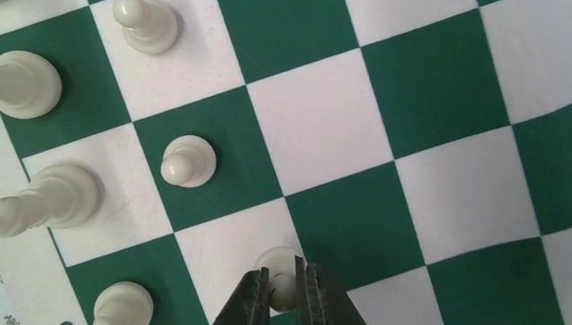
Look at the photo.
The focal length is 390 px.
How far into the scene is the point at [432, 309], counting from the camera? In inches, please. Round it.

I'd say 5 inches.

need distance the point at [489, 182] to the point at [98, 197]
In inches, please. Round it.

Around 5 inches, point to point.

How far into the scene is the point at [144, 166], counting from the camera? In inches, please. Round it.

About 5 inches from the camera.

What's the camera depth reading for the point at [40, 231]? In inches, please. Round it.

About 5 inches from the camera.

